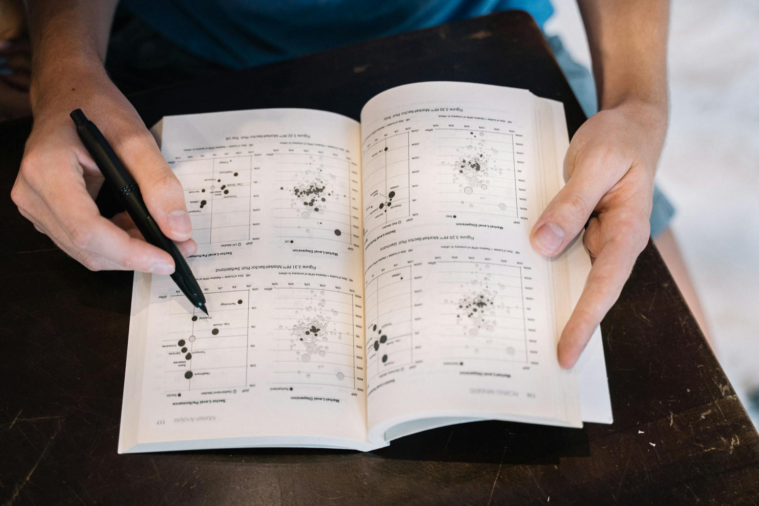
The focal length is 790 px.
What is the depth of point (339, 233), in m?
0.496
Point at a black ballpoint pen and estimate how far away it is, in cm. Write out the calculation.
Location: (135, 205)
Opposite edges: (73, 111), (206, 314)
Apparent span = √((206 - 73)² + (314 - 111)²) = 243 px
Physical span ≈ 14.2 cm
Distance from the camera = focal length · physical span / apparent span = 790 · 14.2 / 243 = 46.2 cm
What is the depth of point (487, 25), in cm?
60.2
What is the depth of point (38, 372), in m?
0.471
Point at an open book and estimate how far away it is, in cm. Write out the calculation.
Location: (361, 275)
Opposite edges: (130, 344), (581, 241)
Apparent span = √((581 - 130)² + (344 - 241)²) = 463 px
Physical span ≈ 27.5 cm
Distance from the camera = focal length · physical span / apparent span = 790 · 27.5 / 463 = 46.9 cm
